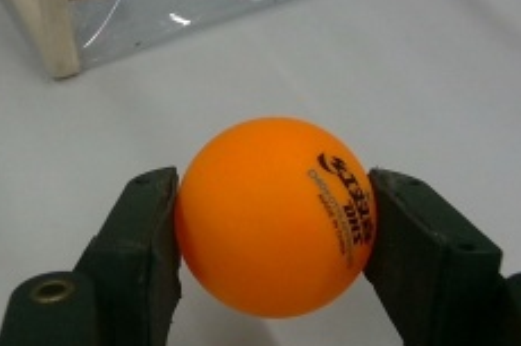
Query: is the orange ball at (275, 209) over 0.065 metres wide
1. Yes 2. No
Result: 2
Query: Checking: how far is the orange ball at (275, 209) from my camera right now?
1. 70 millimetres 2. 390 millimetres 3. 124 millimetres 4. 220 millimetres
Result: 1
